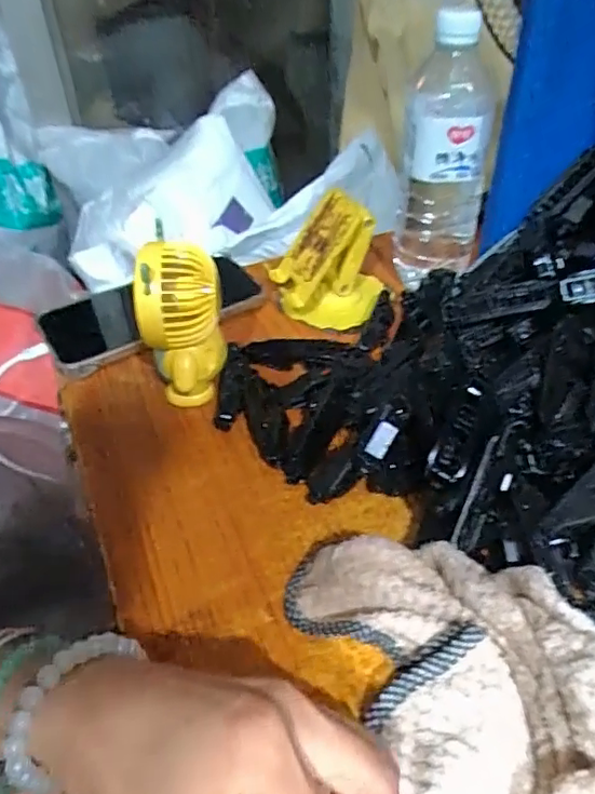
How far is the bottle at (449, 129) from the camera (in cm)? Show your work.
Opposite edges: (458, 5), (437, 269)
Actual span: about 21.2 cm
Span in the image = sqrt((458 - 437)^2 + (269 - 5)^2) = 265 px
Focal length: about 610 px
Distance = focal length * actual span / span in the image = 610 * 21.2 / 265 = 48.8 cm
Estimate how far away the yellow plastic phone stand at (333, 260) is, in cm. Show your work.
Opposite edges: (366, 208), (289, 317)
Actual span: about 10.6 cm
Span in the image = sqrt((366 - 289)^2 + (317 - 208)^2) = 133 px
Distance = focal length * actual span / span in the image = 610 * 10.6 / 133 = 48.6 cm
